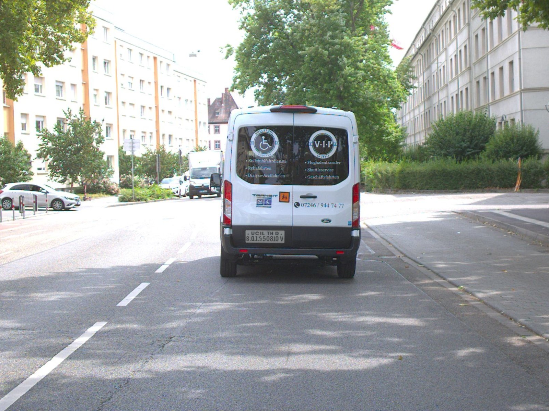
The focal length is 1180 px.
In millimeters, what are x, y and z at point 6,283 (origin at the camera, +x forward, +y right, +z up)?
(16293, -3721, -1080)

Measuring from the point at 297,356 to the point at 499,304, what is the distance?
4.58m

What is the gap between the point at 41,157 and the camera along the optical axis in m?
72.2

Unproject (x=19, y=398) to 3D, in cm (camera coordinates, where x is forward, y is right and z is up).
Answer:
(821, -179, -134)

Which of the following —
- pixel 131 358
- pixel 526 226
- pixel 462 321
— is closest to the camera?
pixel 131 358

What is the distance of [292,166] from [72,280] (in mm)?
3609

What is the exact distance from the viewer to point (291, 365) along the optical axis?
31.4ft

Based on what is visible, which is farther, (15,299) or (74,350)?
(15,299)

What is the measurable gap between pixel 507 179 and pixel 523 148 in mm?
1952

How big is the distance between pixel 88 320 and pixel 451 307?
4.23 metres

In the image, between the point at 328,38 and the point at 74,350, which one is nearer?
the point at 74,350

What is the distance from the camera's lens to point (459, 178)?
53.2 metres

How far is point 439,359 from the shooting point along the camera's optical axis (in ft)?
32.5

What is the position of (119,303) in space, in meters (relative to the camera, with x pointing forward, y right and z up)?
(13.82, -1.83, -1.15)

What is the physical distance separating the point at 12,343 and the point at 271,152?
5952mm

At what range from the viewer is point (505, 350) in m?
10.5

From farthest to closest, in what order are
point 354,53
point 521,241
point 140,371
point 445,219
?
point 354,53 → point 445,219 → point 521,241 → point 140,371

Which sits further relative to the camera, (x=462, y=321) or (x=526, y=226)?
(x=526, y=226)

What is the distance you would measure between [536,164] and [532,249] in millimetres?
28530

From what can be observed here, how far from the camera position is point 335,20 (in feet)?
235

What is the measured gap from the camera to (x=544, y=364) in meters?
9.66

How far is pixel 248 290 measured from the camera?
15.3 m

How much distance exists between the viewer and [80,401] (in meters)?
8.19
